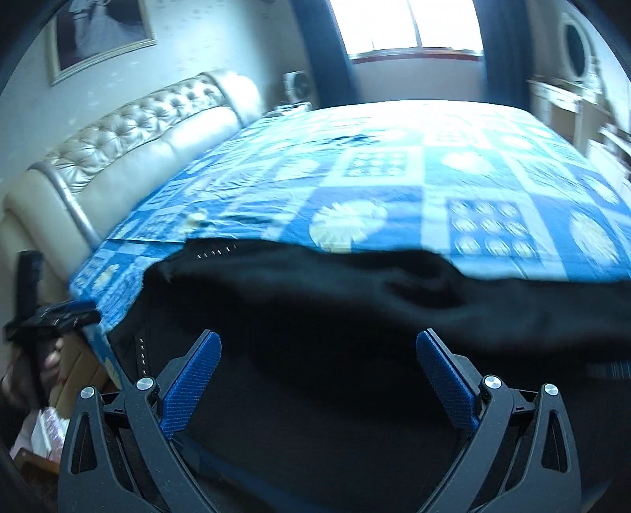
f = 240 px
point 217,76 camera depth: 1.24 m.
point 194,327 camera depth: 0.27 m.
point 311,70 camera depth: 2.27 m.
point 263,157 camera depth: 0.78 m.
point 495,99 camera depth: 1.67 m.
point 411,79 camera depth: 2.04 m.
line length point 194,327 to point 217,76: 1.82 m.
